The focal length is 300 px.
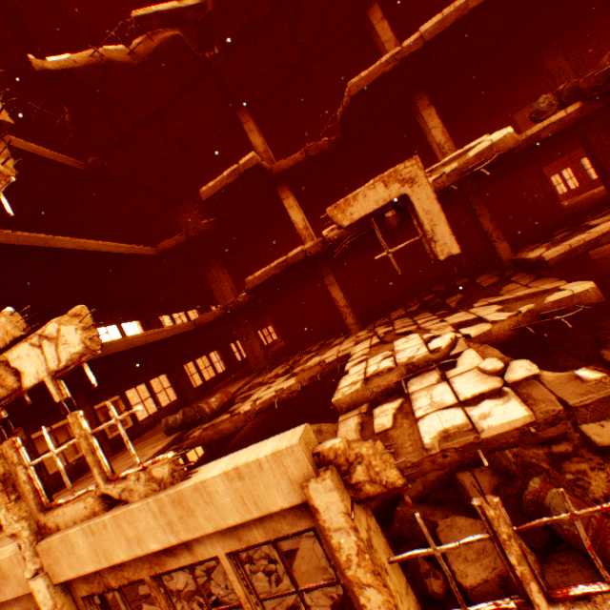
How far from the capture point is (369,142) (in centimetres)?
1093

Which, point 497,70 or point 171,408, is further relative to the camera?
point 171,408

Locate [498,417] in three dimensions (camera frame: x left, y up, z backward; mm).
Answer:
(-1979, -1152, -3111)

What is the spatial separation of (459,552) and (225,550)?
3.13m

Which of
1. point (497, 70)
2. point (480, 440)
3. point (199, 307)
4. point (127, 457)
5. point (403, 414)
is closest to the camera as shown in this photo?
point (480, 440)

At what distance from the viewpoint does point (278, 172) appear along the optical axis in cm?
969

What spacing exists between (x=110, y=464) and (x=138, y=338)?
4625mm

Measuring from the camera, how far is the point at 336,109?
13391mm

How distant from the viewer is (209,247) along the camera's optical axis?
12773 mm

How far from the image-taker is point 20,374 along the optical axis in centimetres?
476

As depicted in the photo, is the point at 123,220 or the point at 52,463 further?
the point at 52,463

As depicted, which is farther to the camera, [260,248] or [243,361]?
[243,361]

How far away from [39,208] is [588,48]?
2204 cm

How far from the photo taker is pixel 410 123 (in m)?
11.0

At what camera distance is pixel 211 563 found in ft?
20.2

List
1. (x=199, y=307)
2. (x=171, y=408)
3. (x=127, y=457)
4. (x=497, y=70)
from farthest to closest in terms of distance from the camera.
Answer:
(x=199, y=307), (x=171, y=408), (x=497, y=70), (x=127, y=457)

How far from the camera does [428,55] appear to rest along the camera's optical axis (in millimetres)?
7758

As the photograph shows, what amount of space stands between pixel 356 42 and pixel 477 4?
458 centimetres

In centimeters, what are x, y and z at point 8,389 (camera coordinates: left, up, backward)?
(462, -131, -474)

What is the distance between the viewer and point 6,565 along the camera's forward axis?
4.96 meters

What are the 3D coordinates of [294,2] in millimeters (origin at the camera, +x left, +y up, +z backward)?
(262, 7918, -7980)

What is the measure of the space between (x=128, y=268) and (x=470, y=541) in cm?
1170

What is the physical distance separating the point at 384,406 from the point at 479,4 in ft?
29.9
